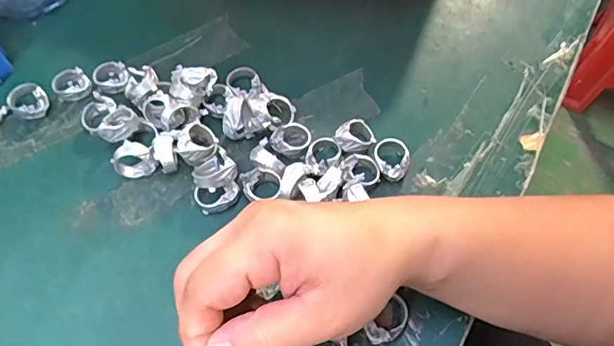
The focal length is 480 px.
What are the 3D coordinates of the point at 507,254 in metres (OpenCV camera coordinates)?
(0.099, 0.040, 0.236)

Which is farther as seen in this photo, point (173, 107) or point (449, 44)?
point (449, 44)

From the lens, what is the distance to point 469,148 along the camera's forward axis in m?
0.336

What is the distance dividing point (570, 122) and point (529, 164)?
971mm

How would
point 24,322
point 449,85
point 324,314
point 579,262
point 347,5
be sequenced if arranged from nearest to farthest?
1. point 324,314
2. point 579,262
3. point 24,322
4. point 449,85
5. point 347,5

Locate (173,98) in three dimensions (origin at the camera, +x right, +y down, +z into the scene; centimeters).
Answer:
(-9.4, -5.3, 33.8)

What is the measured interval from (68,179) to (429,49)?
28.9cm

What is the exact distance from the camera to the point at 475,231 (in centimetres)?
23.3

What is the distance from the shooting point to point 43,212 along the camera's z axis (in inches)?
12.87

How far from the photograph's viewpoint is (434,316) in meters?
0.285

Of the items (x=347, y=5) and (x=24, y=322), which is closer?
(x=24, y=322)

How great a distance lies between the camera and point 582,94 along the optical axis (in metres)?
1.119

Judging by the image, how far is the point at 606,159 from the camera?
3.671 ft

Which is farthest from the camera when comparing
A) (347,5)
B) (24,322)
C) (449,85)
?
(347,5)

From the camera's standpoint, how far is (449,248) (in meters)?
0.223

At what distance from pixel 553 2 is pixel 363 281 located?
0.323 m

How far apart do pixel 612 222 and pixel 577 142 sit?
0.992 meters

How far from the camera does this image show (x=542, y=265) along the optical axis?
241 millimetres

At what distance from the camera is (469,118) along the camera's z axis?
34.7 cm

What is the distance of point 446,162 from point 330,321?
0.566 ft

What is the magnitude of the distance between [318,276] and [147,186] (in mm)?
182

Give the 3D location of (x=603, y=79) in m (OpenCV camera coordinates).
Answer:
(0.661, -0.209, 1.069)

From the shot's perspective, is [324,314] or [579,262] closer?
[324,314]
